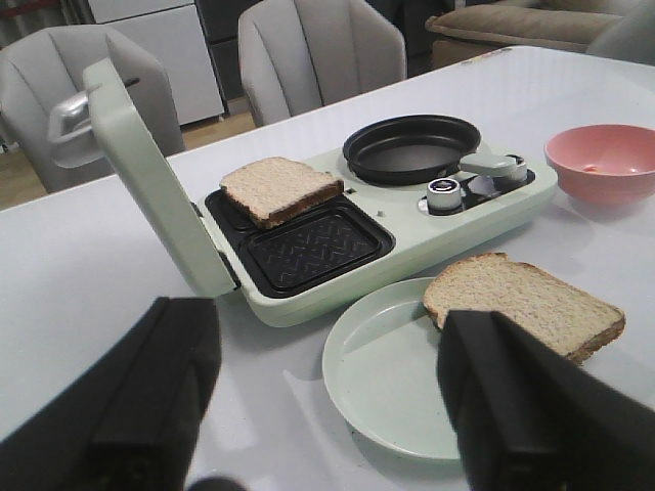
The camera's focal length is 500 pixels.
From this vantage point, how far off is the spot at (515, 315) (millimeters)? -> 403 mm
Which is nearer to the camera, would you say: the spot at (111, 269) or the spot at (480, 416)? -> the spot at (480, 416)
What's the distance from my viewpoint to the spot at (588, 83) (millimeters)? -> 888 mm
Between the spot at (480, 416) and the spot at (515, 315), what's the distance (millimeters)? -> 343 mm
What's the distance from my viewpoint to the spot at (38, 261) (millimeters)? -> 667 mm
